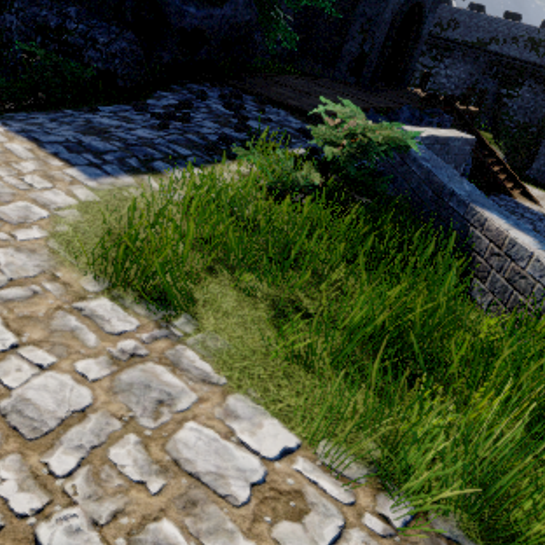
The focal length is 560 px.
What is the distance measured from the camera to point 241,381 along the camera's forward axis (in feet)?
10.5

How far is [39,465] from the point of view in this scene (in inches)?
90.9

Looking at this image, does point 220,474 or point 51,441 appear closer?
point 51,441

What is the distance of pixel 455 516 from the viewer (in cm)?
288

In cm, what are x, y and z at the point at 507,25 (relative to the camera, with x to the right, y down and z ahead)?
(1810, -1930, 4260)

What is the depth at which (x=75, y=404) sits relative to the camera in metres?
2.65

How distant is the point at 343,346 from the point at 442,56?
158 feet

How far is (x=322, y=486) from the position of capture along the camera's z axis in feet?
9.07

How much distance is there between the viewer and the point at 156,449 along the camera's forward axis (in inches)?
102

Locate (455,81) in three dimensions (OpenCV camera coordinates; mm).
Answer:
(15018, -16057, 45992)

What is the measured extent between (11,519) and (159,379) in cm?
101

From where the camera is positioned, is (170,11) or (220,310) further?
(170,11)

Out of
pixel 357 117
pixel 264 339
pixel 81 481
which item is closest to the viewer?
pixel 81 481

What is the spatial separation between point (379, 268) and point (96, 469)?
10.0ft

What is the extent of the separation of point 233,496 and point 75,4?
12.8m

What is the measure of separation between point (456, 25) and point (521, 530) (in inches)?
1910

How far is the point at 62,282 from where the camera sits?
3474 mm

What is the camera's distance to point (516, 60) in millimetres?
43108

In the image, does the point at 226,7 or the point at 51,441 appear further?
the point at 226,7

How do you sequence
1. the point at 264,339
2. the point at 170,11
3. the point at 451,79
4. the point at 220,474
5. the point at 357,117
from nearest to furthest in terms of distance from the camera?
1. the point at 220,474
2. the point at 264,339
3. the point at 357,117
4. the point at 170,11
5. the point at 451,79

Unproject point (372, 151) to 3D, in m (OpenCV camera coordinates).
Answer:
(1.08, -1.36, 6.13)

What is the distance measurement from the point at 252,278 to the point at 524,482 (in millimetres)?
1944

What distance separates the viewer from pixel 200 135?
759cm
